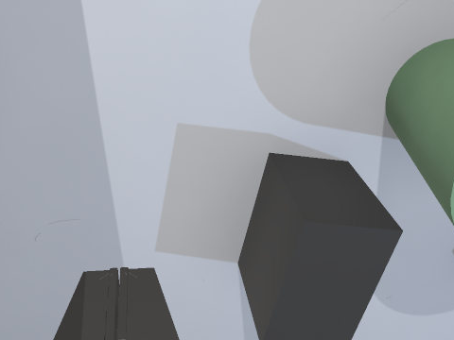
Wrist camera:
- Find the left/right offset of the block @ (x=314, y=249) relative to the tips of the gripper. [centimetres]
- Right by 7.9 cm.
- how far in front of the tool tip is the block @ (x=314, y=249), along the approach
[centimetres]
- Roughly 6.0 cm.
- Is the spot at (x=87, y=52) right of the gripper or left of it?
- Left.
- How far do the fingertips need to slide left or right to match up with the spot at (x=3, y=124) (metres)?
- Left by 0.061 m.
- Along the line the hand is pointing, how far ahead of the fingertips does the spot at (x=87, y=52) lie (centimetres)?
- Roughly 12.0 cm.
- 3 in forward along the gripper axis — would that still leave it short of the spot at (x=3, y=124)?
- Yes.
